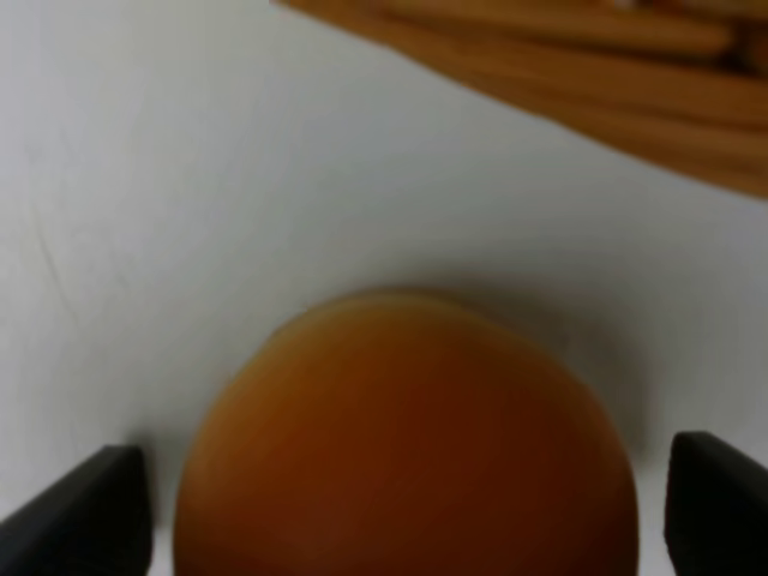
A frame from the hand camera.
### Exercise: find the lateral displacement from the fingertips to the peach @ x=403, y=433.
0.002 m to the left

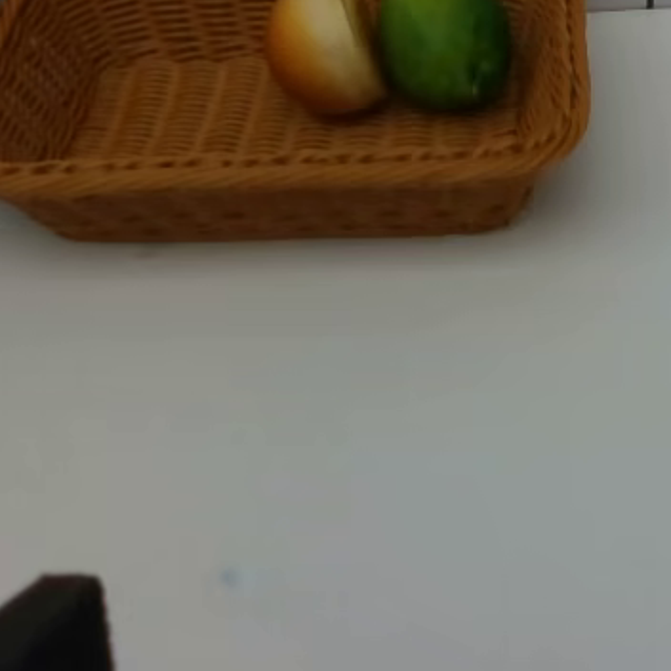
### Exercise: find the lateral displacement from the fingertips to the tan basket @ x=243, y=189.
0.095 m to the left

